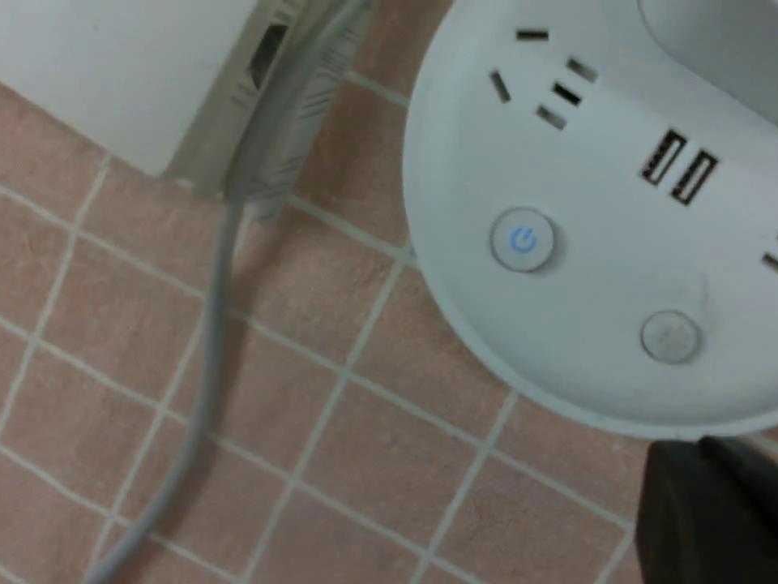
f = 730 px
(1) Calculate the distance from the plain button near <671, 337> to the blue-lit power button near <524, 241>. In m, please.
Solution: 0.04 m
